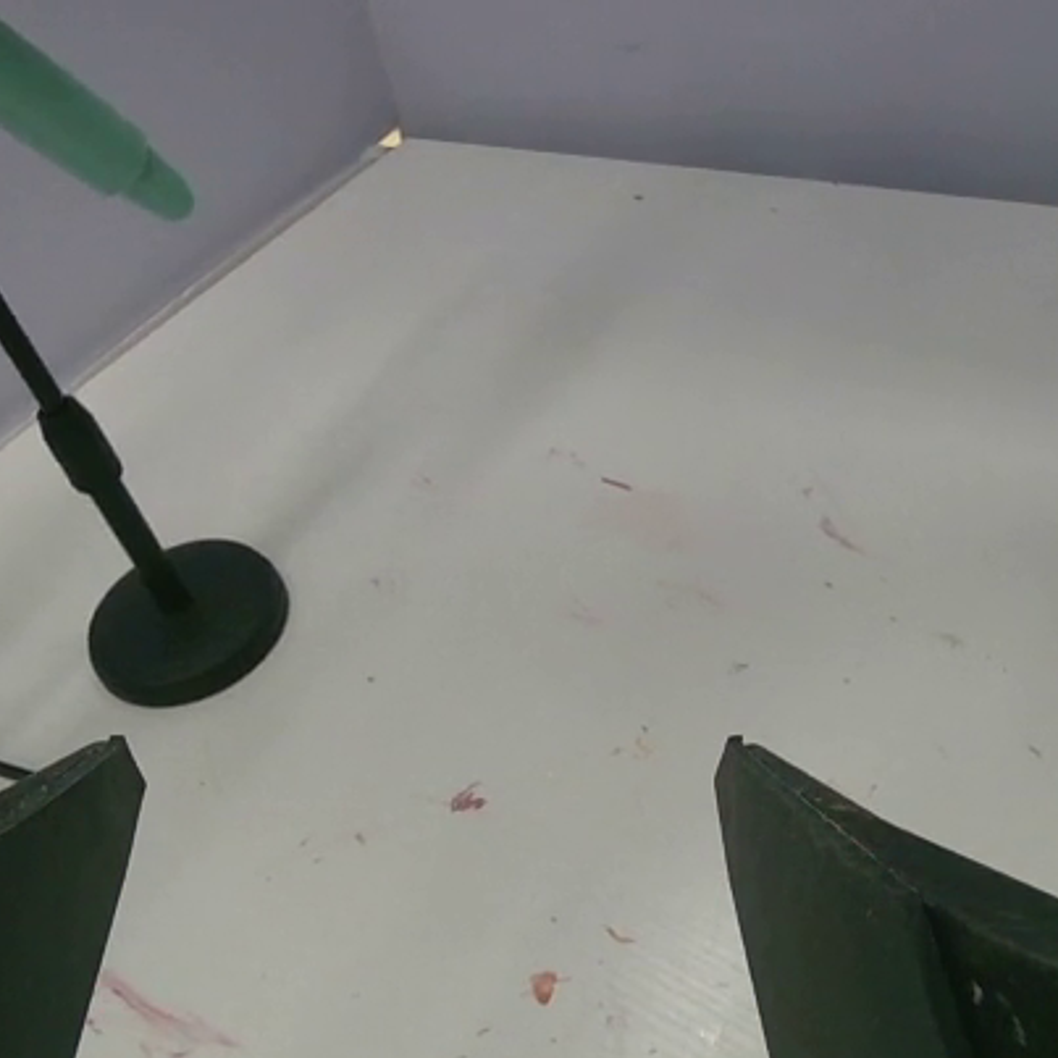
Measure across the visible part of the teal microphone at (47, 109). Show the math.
Physical size ≈ 3.1 cm
Opposite edges: (25, 144), (70, 76)
Size in pixels = √((70 - 25)² + (144 - 76)²) = 82 px
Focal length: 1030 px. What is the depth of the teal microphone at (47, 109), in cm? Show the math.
Depth = focal length · physical size / size in pixels = 1030 · 3.1 / 82 = 38.9 cm
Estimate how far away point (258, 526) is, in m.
0.610
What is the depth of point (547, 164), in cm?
85.7
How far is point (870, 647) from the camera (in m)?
0.467
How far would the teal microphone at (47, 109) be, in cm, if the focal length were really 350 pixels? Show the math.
Depth = focal length · physical size / size in pixels = 350 · 3.1 / 82 = 13.2 cm
